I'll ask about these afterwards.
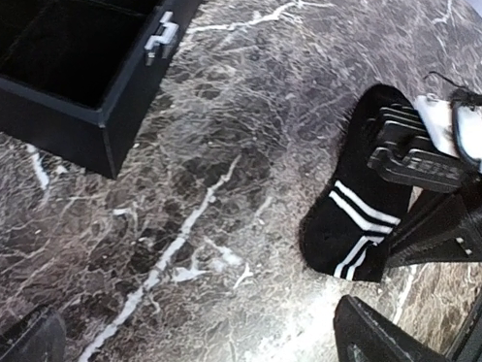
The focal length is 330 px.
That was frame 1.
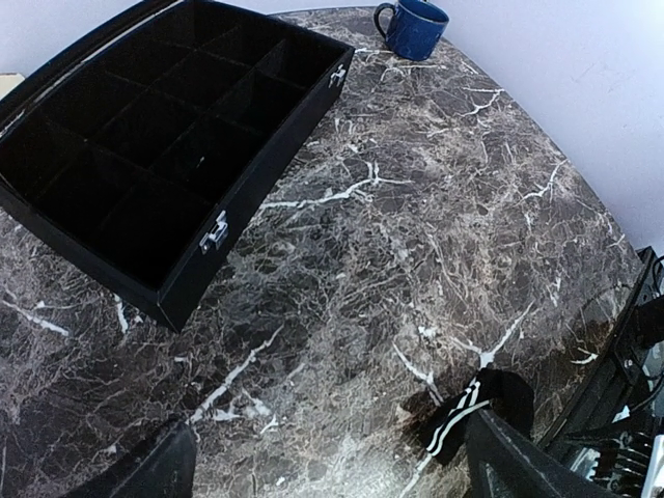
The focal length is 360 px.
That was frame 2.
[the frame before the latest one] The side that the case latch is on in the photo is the left.
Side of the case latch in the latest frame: left.
